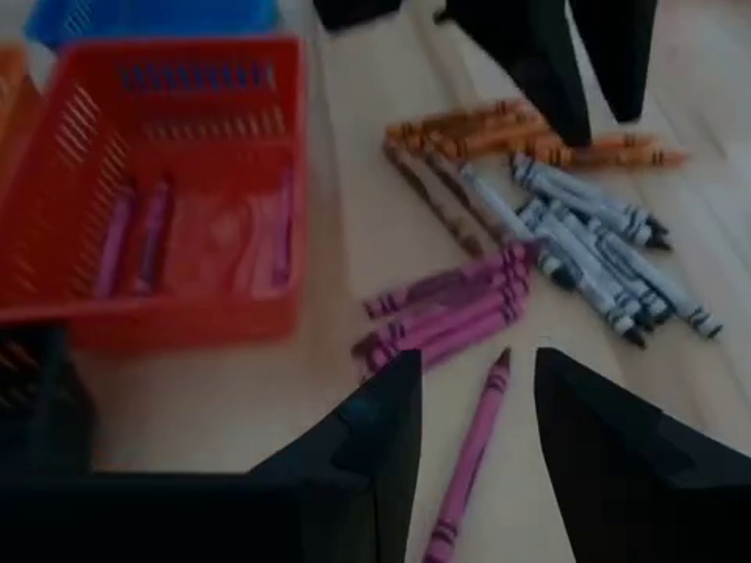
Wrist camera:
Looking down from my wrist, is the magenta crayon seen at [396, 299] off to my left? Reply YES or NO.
YES
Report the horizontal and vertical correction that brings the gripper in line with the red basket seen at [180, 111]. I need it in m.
left by 0.143, then up by 0.047
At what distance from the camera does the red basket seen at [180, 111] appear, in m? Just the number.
0.264
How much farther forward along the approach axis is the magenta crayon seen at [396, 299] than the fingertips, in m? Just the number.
0.117
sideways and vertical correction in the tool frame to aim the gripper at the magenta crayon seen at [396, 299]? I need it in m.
left by 0.027, then down by 0.031
